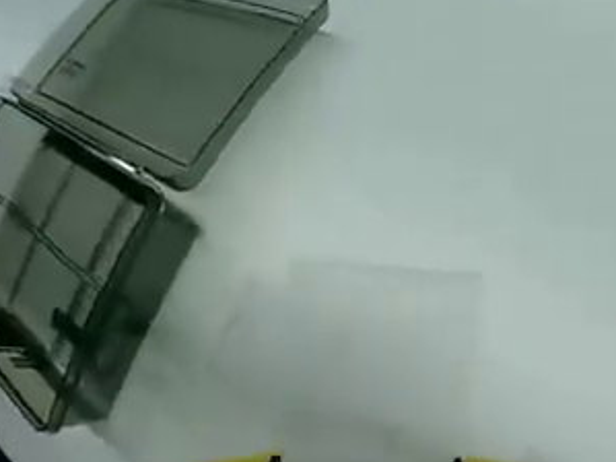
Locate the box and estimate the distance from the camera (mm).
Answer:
[62, 269], 217 mm

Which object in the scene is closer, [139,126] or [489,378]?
[489,378]

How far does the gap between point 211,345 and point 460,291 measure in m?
0.111

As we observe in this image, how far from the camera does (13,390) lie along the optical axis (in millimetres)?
153

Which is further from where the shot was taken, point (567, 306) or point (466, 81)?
point (466, 81)

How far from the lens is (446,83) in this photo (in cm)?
19.5

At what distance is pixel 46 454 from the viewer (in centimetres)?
19.2

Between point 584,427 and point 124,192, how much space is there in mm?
250

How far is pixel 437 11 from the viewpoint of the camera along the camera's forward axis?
208mm

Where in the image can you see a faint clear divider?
[359,341]

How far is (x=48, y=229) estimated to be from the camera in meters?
0.226

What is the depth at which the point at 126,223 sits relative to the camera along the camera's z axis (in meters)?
0.213

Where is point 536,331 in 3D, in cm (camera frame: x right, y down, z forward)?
(9.4, 4.0, 15.7)

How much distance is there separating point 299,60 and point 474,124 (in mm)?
96

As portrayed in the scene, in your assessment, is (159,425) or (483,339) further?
(159,425)

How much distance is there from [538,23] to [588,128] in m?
0.069

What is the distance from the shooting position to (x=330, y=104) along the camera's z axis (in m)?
0.205

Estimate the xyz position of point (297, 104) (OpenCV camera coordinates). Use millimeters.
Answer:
(-6, -63, 209)

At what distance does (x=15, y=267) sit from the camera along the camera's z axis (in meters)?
0.227
